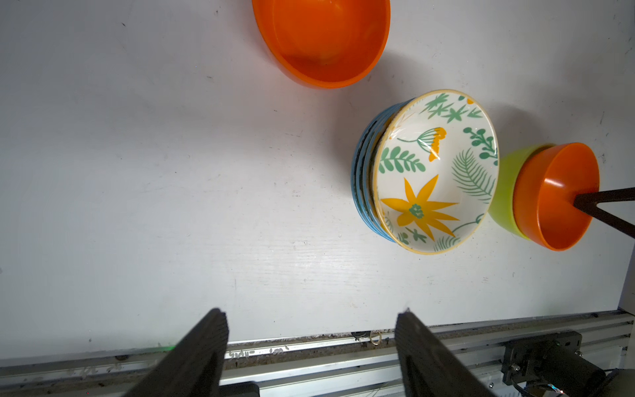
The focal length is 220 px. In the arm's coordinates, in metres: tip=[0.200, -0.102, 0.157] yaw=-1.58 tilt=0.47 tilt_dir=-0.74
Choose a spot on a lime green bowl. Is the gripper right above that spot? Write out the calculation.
Lime green bowl: at (501, 208)
Where the gripper would land: (269, 228)
Offset right in the picture ≈ 0.272 m
Offset up in the picture ≈ 0.011 m
Picture right, in the arm's axes = (cos(yaw), sin(yaw)) = (cos(-1.58), sin(-1.58)) = (-0.009, -1.000)
Picture up, in the arm's axes = (-sin(yaw), cos(yaw)) = (1.000, -0.009)
Move = offset right * picture right + offset up * picture up = 0.272 * (-0.009, -1.000) + 0.011 * (1.000, -0.009) = (0.009, -0.272) m
Goal = tip + move = (0.200, -0.102) + (0.009, -0.272) = (0.209, -0.374) m
Length of the move = sqrt(0.009^2 + (-0.272)^2) = 0.272 m
Lined up (within 0.02 m)? 0.272 >= 0.02, so no
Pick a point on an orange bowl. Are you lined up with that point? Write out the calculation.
Orange bowl: at (325, 37)
Where the gripper would land: (269, 228)
Offset right in the picture ≈ 0.057 m
Offset up in the picture ≈ 0.175 m
Picture right, in the arm's axes = (cos(yaw), sin(yaw)) = (cos(-1.58), sin(-1.58)) = (-0.009, -1.000)
Picture up, in the arm's axes = (-sin(yaw), cos(yaw)) = (1.000, -0.009)
Move = offset right * picture right + offset up * picture up = 0.057 * (-0.009, -1.000) + 0.175 * (1.000, -0.009) = (0.174, -0.059) m
Goal = tip + move = (0.200, -0.102) + (0.174, -0.059) = (0.374, -0.161) m
Length of the move = sqrt(0.174^2 + (-0.059)^2) = 0.184 m
Lined up (within 0.02 m)? 0.184 >= 0.02, so no
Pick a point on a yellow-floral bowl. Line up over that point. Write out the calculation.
Yellow-floral bowl: at (435, 167)
Where the gripper would land: (269, 228)
Offset right in the picture ≈ 0.158 m
Offset up in the picture ≈ 0.058 m
Picture right, in the arm's axes = (cos(yaw), sin(yaw)) = (cos(-1.58), sin(-1.58)) = (-0.009, -1.000)
Picture up, in the arm's axes = (-sin(yaw), cos(yaw)) = (1.000, -0.009)
Move = offset right * picture right + offset up * picture up = 0.158 * (-0.009, -1.000) + 0.058 * (1.000, -0.009) = (0.057, -0.159) m
Goal = tip + move = (0.200, -0.102) + (0.057, -0.159) = (0.257, -0.261) m
Length of the move = sqrt(0.057^2 + (-0.159)^2) = 0.169 m
Lined up already (within 0.02 m)? 0.169 >= 0.02, so no
